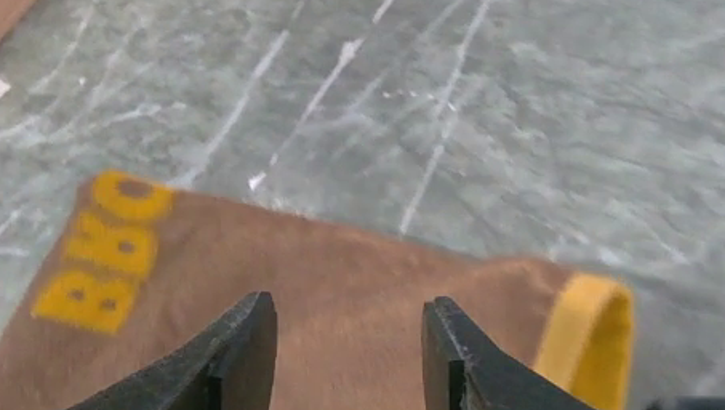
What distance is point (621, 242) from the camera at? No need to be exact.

281mm.

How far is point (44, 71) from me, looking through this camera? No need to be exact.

402mm.

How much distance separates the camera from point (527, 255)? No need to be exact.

288mm.

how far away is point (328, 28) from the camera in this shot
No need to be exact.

368mm.

